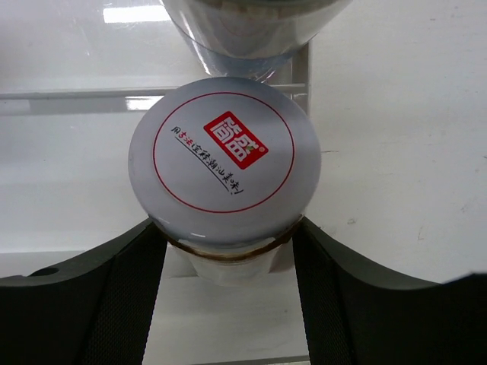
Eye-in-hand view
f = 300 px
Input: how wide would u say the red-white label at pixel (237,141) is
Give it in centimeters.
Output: About 1.2 cm
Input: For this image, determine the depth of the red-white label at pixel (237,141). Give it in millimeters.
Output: About 103 mm
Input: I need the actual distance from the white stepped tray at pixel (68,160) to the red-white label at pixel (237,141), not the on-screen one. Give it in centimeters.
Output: About 13.6 cm
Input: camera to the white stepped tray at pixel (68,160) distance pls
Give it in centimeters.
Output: About 18.6 cm
